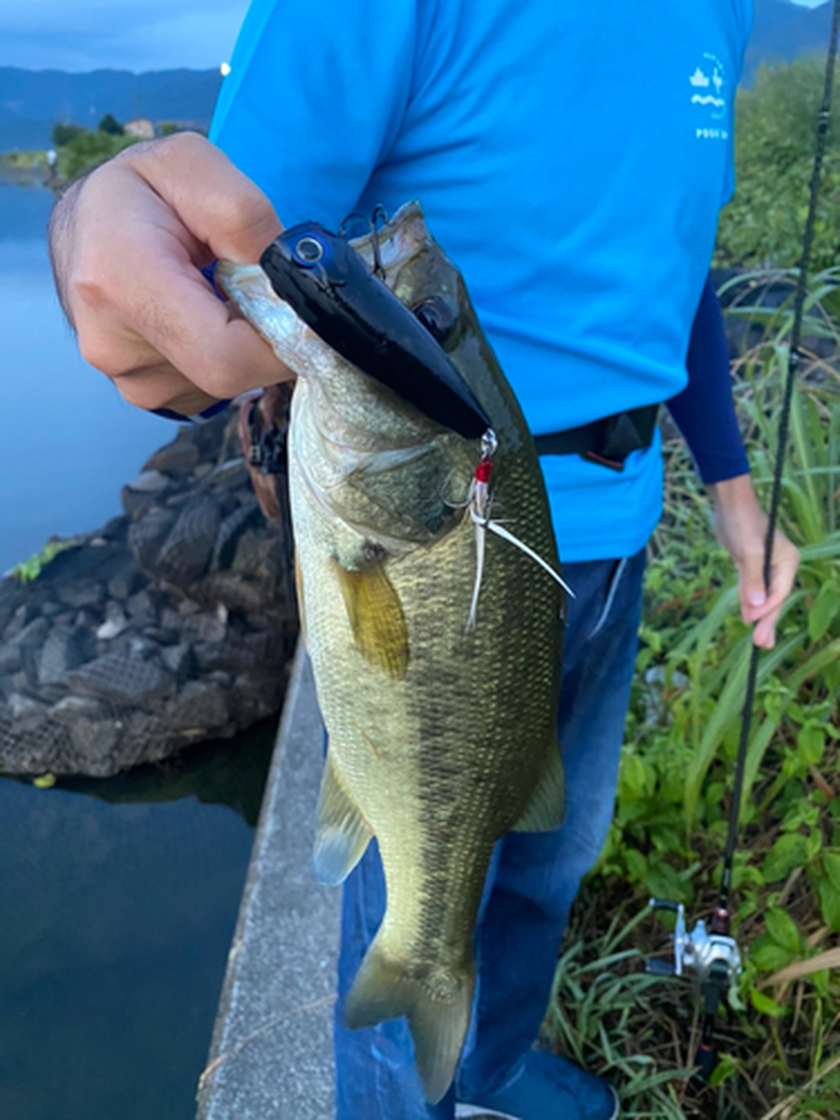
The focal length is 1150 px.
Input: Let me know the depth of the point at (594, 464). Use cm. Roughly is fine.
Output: 65 centimetres
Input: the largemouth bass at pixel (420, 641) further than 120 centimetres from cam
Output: no
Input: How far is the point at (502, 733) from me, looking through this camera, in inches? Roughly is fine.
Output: 22 inches
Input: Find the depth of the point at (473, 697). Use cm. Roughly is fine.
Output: 53 centimetres
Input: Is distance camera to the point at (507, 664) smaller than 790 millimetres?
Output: yes
